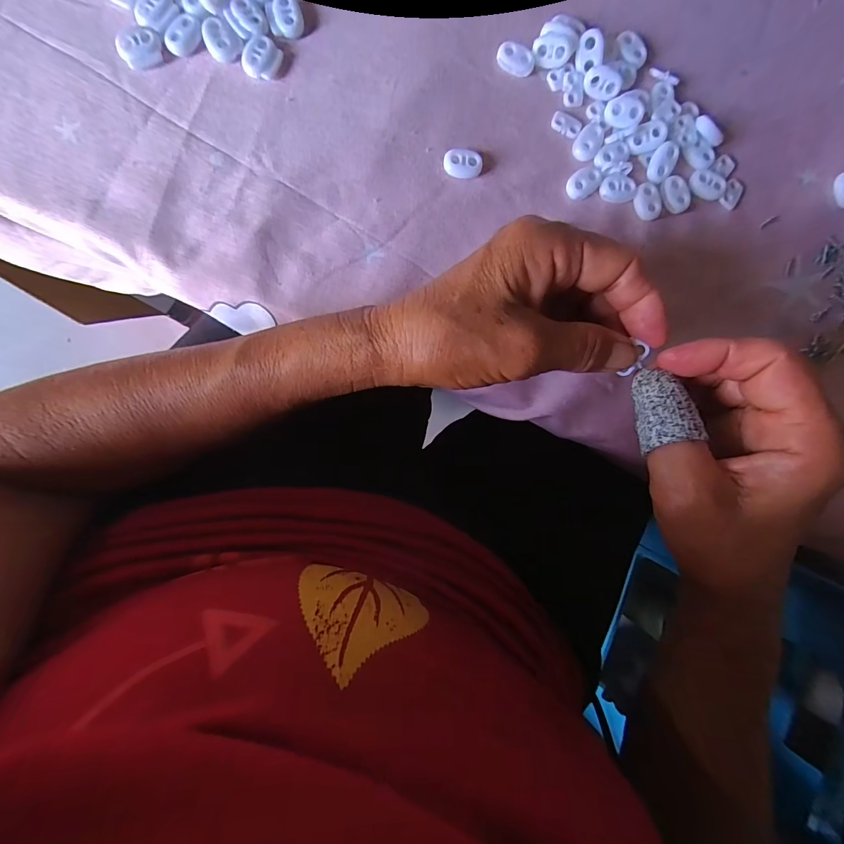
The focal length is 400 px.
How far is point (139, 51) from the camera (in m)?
0.214
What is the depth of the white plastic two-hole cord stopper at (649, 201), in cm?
24.7
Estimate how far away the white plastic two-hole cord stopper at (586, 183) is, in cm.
24.3
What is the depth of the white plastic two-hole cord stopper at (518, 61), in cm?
23.8
